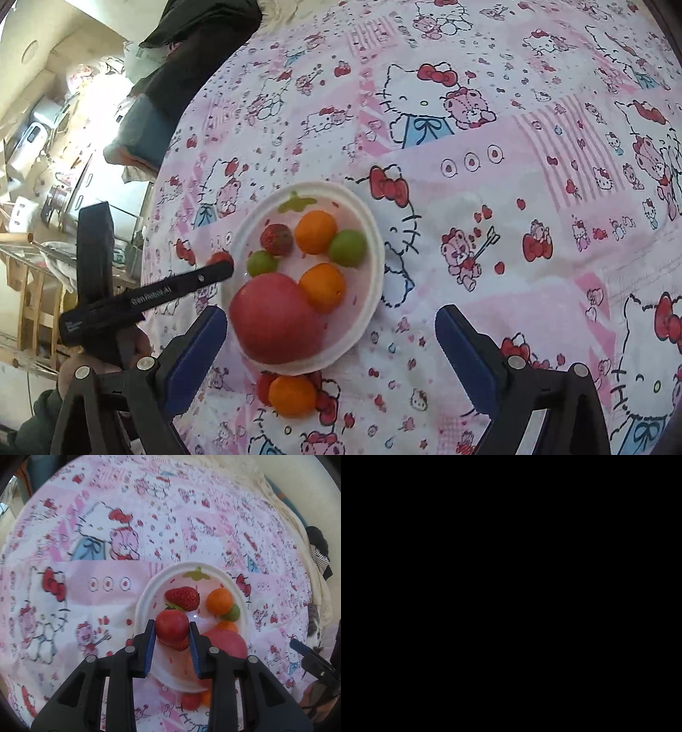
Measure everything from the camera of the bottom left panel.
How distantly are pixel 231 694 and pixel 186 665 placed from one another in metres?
0.144

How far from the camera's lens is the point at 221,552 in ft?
0.790

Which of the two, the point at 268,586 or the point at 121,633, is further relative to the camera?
the point at 268,586

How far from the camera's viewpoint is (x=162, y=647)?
0.168m

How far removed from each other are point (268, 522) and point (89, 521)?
68.7 centimetres

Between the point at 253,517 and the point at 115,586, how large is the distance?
20.20 inches

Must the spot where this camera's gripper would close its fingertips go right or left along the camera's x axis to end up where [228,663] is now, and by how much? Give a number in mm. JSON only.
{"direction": "right", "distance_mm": 32}

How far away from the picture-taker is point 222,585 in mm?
222

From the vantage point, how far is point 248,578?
9.66 inches

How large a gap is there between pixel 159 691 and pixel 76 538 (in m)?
0.248

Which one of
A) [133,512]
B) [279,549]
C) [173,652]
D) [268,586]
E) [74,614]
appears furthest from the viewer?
[279,549]

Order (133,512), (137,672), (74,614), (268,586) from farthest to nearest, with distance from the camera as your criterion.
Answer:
(268,586) → (133,512) → (74,614) → (137,672)

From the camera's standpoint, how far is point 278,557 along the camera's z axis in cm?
33.9

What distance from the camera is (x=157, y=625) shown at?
110 mm

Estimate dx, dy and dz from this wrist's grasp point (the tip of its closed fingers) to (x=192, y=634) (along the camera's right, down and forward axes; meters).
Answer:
(0.017, -0.002, -0.032)

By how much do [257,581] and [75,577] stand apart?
346 mm

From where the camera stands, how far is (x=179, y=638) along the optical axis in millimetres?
106

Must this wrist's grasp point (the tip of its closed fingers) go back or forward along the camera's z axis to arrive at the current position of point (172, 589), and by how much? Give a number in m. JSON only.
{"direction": "forward", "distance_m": 0.055}

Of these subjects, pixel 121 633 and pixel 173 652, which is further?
pixel 173 652

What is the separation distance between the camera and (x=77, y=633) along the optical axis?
126 mm

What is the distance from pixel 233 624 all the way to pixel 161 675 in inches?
5.21

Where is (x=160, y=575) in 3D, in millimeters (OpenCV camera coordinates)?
(-15, -22, 174)

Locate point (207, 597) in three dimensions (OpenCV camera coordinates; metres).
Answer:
(0.058, 0.009, 0.202)

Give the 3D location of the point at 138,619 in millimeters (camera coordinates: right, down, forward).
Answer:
(-39, 33, 148)

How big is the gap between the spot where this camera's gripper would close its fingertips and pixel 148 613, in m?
0.045

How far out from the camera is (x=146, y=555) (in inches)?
7.06

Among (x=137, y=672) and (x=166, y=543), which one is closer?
(x=137, y=672)
